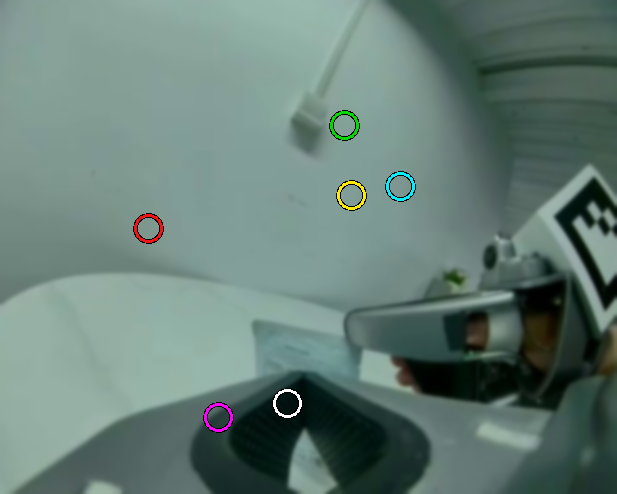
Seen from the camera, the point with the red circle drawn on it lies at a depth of seventeen inches.
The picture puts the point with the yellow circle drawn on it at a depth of twenty-seven inches.
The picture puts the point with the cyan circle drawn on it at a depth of thirty inches.
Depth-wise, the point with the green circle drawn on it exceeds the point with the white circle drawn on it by twenty-one inches.
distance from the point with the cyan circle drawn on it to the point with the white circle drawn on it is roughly thirty-four inches
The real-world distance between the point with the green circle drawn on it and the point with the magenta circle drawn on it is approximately twenty-nine inches.
